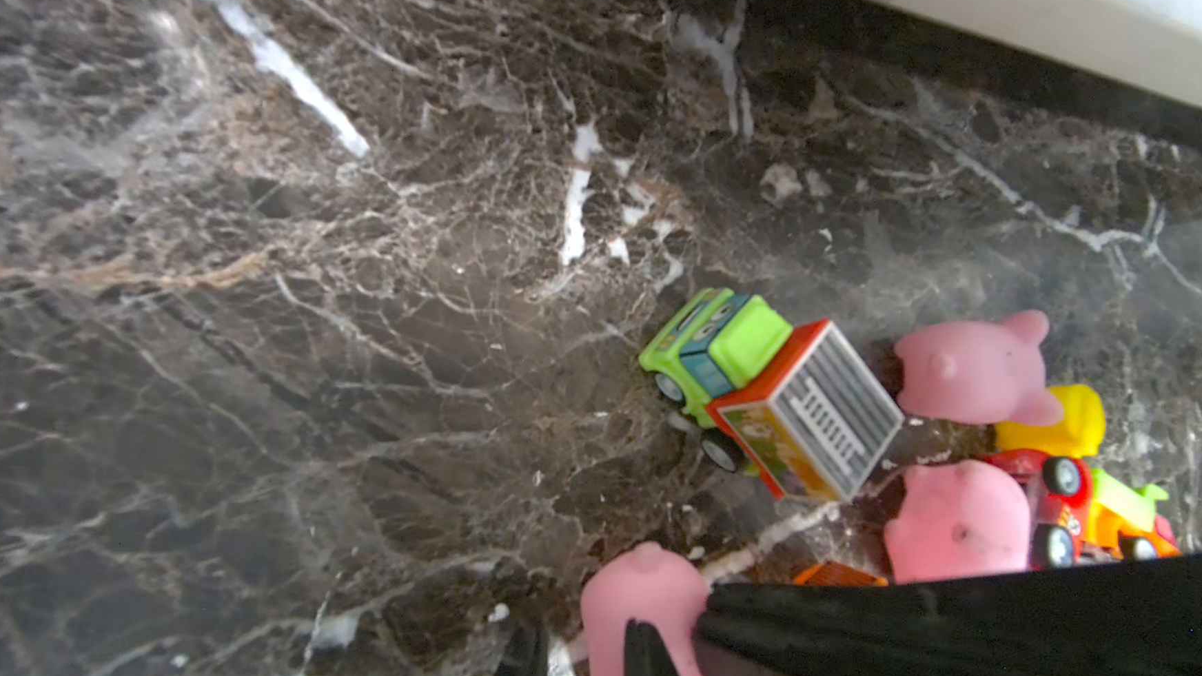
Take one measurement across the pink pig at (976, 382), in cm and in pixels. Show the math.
True size ≈ 3.0 cm
Opposite edges: (968, 321), (983, 423)
Size in the image = √((983 - 968)² + (423 - 321)²) = 103 px
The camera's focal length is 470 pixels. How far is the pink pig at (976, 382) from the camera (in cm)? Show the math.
Depth = focal length × true size / size in the image = 470 × 3.0 / 103 = 13.7 cm
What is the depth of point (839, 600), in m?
0.08
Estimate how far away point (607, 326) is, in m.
0.13
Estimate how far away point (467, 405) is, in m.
0.11
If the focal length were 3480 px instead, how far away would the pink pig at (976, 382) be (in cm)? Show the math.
Depth = focal length × true size / size in the image = 3480 × 3.0 / 103 = 101.4 cm
